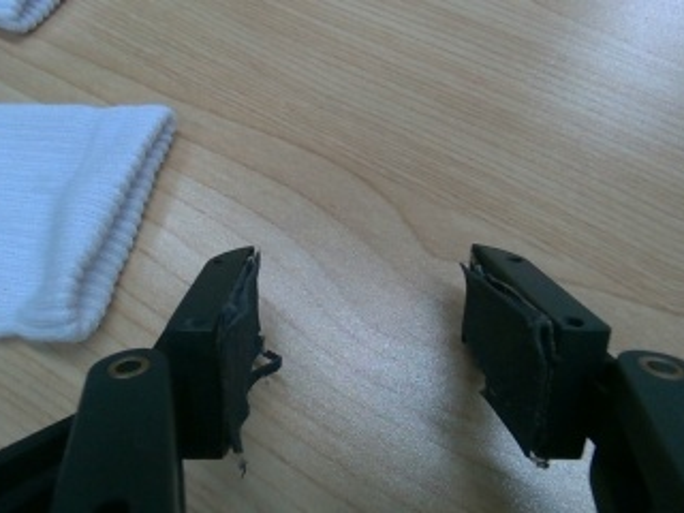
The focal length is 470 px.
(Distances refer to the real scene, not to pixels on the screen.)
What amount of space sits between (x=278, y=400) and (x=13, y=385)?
0.064m

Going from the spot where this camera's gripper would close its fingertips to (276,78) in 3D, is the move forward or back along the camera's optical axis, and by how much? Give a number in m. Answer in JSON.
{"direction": "forward", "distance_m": 0.035}

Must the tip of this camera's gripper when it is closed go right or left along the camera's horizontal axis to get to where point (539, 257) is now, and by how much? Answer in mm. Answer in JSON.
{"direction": "right", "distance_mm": 46}

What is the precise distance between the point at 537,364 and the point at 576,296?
0.054 m

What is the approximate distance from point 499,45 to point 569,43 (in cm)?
2.3

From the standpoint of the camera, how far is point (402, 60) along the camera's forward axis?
150 millimetres

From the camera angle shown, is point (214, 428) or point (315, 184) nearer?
point (214, 428)

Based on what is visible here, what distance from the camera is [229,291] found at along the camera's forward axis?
3.00 inches

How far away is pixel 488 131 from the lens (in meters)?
0.137

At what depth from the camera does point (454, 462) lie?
0.099 metres

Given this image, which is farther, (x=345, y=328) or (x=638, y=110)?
(x=638, y=110)

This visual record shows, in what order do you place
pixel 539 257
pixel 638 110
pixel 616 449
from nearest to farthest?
1. pixel 616 449
2. pixel 539 257
3. pixel 638 110

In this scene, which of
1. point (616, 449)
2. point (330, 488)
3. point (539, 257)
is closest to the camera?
point (616, 449)

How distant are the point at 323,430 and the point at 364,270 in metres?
0.040

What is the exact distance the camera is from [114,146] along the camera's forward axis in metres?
0.123

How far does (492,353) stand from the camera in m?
0.083

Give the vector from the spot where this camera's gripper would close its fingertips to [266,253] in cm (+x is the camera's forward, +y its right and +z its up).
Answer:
(0.8, -2.4, 0.7)

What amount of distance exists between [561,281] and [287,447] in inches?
3.02

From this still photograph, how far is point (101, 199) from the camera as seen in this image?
11.3 centimetres

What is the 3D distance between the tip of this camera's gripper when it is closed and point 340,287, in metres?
0.006

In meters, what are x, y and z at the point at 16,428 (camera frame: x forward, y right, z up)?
(0.102, -0.075, -0.039)

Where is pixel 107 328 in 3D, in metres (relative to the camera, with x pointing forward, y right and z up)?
(0.112, -0.058, -0.018)

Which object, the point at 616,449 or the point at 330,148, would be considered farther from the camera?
the point at 330,148

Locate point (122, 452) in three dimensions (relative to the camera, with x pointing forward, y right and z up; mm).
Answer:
(49, -24, -21)

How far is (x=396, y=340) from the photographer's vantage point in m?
0.111

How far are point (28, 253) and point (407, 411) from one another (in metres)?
0.101

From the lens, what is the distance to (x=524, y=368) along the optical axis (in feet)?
0.241
